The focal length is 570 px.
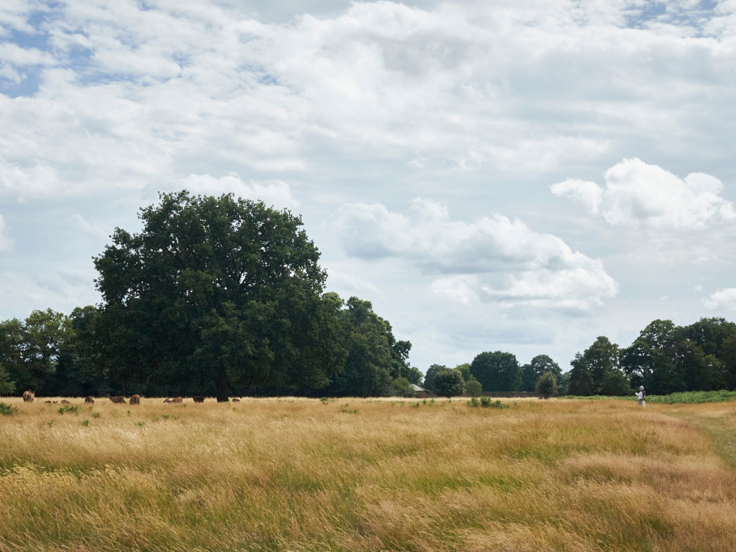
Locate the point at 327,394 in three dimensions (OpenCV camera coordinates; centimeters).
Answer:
(-545, 1605, 7806)

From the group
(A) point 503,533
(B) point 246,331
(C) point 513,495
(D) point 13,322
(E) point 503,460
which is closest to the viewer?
(A) point 503,533

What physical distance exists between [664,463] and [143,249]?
3411cm

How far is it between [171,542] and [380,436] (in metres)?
7.77

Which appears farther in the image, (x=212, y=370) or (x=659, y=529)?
(x=212, y=370)

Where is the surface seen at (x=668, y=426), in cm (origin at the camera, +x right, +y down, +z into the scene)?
(973, 487, 1859)

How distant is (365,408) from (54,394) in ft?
191

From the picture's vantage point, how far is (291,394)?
79750 mm

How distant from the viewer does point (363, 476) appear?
9.10 m

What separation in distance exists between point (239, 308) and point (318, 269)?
21.1 ft

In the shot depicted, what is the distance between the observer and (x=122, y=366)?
36000 millimetres

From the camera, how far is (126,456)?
35.3ft

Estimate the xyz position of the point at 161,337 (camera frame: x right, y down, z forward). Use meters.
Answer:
(-13.18, 3.92, 36.69)

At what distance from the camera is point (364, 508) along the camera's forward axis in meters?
7.33

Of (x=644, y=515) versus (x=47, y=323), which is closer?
(x=644, y=515)

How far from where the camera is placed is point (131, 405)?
93.6ft

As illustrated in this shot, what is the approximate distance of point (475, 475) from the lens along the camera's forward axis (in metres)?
9.10

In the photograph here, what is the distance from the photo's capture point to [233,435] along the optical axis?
46.0 feet

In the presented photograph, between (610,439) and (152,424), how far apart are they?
12.6 meters

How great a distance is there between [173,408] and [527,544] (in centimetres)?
2342

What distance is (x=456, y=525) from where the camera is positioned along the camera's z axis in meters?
6.75

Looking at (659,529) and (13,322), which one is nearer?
(659,529)

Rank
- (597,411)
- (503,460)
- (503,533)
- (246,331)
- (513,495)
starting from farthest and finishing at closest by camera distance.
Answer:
1. (246,331)
2. (597,411)
3. (503,460)
4. (513,495)
5. (503,533)
